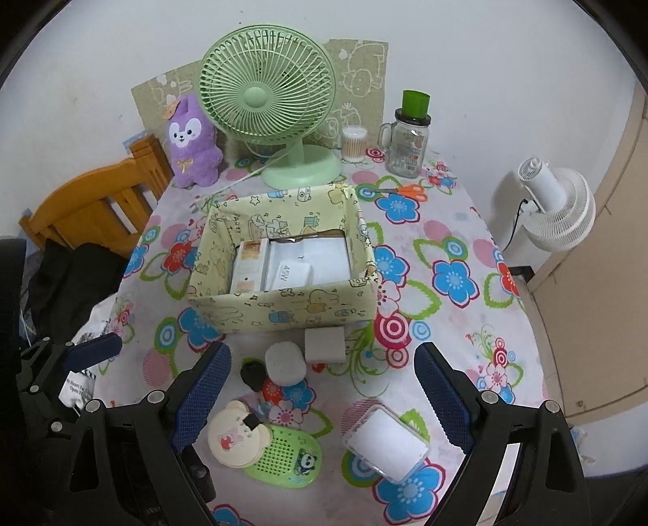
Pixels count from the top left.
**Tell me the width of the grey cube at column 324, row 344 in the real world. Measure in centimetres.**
Approximately 4.6 cm.

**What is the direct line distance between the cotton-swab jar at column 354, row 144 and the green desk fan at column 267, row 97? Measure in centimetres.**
Around 25.7 cm, point to point.

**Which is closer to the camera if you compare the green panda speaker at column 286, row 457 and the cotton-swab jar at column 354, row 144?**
Should be the green panda speaker.

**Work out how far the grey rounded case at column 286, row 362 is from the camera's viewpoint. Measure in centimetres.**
27.0 cm or so.

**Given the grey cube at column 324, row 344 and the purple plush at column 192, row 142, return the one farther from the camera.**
Looks like the purple plush.

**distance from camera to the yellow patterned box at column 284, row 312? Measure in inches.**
10.1 in.

